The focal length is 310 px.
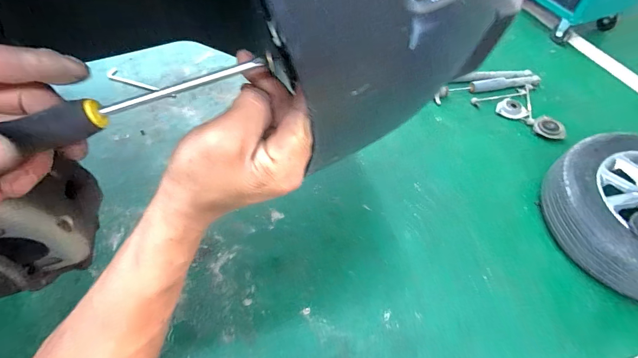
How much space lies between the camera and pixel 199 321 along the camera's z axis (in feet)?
3.445

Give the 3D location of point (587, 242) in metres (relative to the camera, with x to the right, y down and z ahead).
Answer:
(0.908, 0.215, 1.051)

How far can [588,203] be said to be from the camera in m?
1.112

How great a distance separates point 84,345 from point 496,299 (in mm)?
1220

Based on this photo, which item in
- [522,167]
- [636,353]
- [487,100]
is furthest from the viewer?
[487,100]

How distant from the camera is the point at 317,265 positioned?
3.897 feet

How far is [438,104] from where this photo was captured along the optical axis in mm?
1633

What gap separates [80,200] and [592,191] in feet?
4.876

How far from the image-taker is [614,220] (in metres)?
1.060

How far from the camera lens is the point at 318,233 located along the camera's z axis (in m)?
1.273

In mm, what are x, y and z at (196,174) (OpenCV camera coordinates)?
(-73, -3, 185)

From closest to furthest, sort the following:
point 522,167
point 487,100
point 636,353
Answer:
point 636,353, point 522,167, point 487,100

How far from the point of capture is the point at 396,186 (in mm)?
1373

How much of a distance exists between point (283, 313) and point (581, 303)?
101.2 cm

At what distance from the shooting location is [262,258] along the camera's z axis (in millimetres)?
1208

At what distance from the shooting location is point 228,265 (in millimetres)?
1188

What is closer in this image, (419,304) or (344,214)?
(419,304)

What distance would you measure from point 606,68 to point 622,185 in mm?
1219

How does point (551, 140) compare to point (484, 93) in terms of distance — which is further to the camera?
point (484, 93)

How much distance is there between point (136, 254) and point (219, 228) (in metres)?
1.095

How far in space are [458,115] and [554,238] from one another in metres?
0.730

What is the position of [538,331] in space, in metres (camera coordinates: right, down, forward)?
(0.732, 0.510, 1.036)
